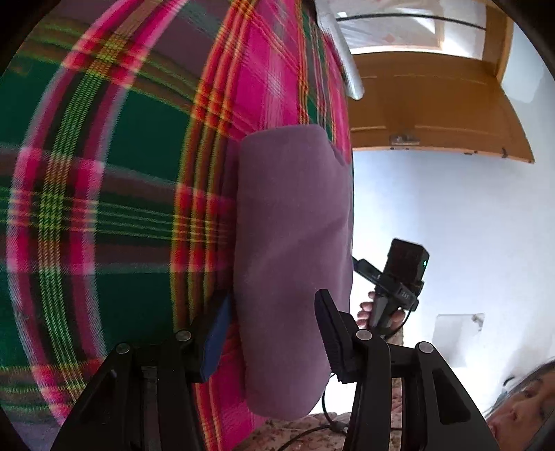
Operator: Ranking the folded purple cloth @ column 291, row 243 and the spot at column 429, row 158 by distance from the camera, which comes out farther?
Robot: the spot at column 429, row 158
Operator: Depth estimate for the wooden door @ column 434, row 104, please. (Unit: millimeters) A rough figure will do.
Robot: 910mm
Operator: What is the true 3D distance from the spot at column 405, row 118 to the folded purple cloth @ column 291, row 243? (Unit: millimeters) A rough figure will do.
Robot: 1417mm
Operator: How far into the scene is the spot at column 231, row 67, counting from the camera? (Unit: millimeters) A rough figure will do.
Robot: 115mm
Operator: Estimate the distance between the camera and the spot at column 230, row 209. (Unit: millimeters) A rough figure will do.
Robot: 129mm
Operator: The spot at column 204, row 218 and the spot at column 405, row 118: which is further from the camera?
Robot: the spot at column 405, row 118
